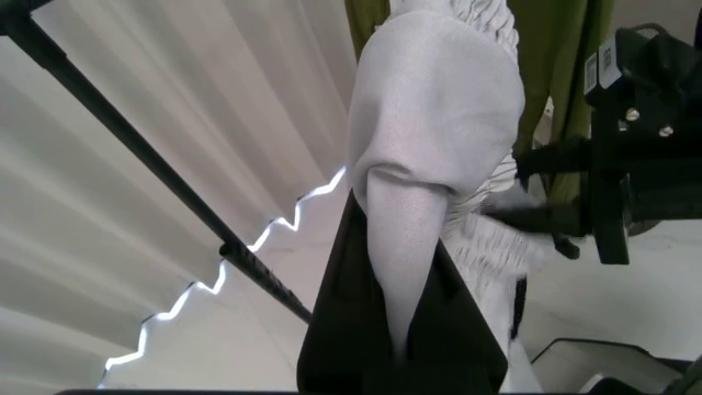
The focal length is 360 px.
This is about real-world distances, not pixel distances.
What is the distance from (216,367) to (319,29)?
1235 millimetres

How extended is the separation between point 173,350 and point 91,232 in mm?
562

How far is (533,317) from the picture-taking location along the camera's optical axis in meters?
1.056

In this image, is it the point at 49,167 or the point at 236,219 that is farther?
the point at 236,219

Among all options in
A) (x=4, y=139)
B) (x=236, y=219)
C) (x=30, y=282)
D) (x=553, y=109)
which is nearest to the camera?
(x=553, y=109)

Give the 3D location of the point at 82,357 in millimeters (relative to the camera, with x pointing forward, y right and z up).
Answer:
(1297, -985, -582)

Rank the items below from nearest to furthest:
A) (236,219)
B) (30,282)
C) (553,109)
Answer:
(553,109)
(30,282)
(236,219)

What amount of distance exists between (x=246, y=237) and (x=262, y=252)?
0.313 ft

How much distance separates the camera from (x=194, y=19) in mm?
971

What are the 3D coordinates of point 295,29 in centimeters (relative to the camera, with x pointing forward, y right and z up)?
(114.3, -17.2, 55.5)

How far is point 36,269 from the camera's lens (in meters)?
1.079

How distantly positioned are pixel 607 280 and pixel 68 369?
1.842 m

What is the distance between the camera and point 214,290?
147.5 centimetres

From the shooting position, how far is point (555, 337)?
100.2 cm

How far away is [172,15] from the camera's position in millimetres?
938

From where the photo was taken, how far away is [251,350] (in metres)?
1.268

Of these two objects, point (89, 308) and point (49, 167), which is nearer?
point (49, 167)

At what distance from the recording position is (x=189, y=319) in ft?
4.679

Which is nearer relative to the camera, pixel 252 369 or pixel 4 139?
pixel 4 139

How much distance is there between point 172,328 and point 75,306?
353mm

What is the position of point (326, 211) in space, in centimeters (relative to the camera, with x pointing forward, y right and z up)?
(155.6, -9.7, -4.9)

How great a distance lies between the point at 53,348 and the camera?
47.40 inches

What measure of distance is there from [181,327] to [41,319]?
0.450 metres
